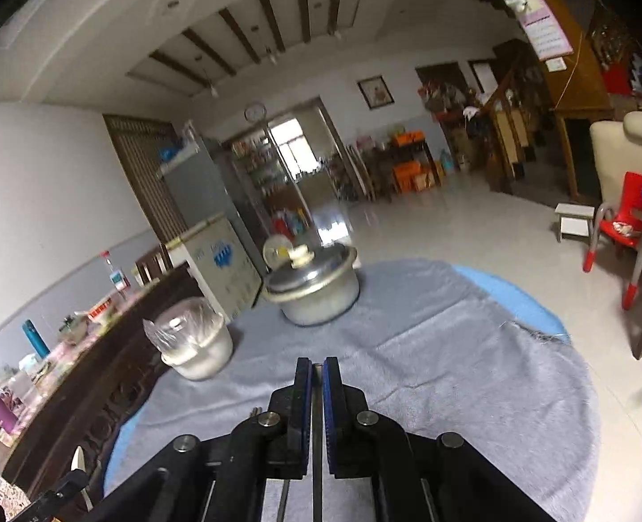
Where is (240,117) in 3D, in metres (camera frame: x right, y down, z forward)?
(-1.339, -2.503, 4.116)

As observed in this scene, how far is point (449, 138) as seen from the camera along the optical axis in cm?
413.3

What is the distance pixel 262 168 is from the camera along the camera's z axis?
4549 mm

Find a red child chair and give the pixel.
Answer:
(620, 233)

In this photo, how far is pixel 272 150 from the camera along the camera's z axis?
447.9 cm

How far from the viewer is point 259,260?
2.982 meters

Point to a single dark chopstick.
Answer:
(316, 491)

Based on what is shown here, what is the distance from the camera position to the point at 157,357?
66.9 cm

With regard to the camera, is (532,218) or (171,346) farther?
(532,218)

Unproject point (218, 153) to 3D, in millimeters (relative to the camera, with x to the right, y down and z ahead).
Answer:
(-1226, -1337, 3003)

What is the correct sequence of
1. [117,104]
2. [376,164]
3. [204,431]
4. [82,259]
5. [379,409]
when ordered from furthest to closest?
[376,164]
[117,104]
[82,259]
[204,431]
[379,409]

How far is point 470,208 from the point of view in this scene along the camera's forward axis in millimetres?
2465

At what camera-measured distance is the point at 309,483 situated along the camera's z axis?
9.32 inches

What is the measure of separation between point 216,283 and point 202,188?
1.432 metres

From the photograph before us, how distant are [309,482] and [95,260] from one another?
6.813 ft

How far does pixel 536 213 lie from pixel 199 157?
3.372m

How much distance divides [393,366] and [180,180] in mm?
3121

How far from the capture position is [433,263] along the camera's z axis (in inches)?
22.97

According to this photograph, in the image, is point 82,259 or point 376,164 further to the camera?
point 376,164
